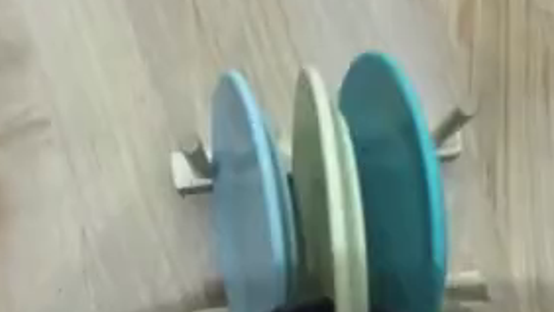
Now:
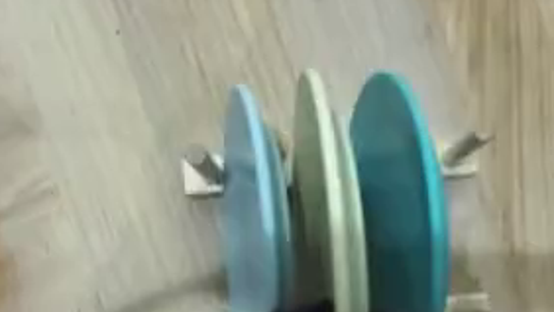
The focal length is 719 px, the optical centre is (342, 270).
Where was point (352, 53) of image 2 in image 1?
[346, 5]
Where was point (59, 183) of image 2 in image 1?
[50, 114]
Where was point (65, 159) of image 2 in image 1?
[57, 91]
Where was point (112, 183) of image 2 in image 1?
[103, 117]
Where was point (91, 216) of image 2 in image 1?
[80, 149]
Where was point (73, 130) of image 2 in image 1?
[66, 63]
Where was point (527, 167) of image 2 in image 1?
[511, 125]
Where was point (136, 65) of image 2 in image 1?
[132, 3]
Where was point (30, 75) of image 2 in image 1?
[25, 6]
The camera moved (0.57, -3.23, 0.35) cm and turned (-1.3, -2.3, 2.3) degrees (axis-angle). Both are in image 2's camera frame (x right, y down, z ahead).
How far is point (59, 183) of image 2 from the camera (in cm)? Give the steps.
Match in image 1: (50, 114)
Lens distortion: small
With the camera's turn undone = (50, 114) rotated by (1.3, 2.3, -2.3) degrees = (76, 111)
Disparity in y = 111 - 183 = -72 px
Pixels from centre = 111 - 270 = -159 px
Depth = (focal length * move down - pixels from centre * move ahead) / disparity = (719 * (-3.23) - (-159) * 0.35) / (-72) = (-2322.37 - (-55.65)) / (-72) = -2266.72 / (-72) = 31.5 cm
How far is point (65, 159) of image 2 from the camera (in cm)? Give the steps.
Match in image 1: (57, 91)
Lens distortion: small
With the camera's turn undone = (57, 91) rotated by (1.3, 2.3, -2.3) degrees = (81, 87)
Disparity in y = 87 - 159 = -72 px
Pixels from centre = 87 - 270 = -183 px
Depth = (focal length * move down - pixels from centre * move ahead) / disparity = (719 * (-3.23) - (-183) * 0.35) / (-72) = (-2322.37 - (-64.05)) / (-72) = -2258.32 / (-72) = 31.4 cm
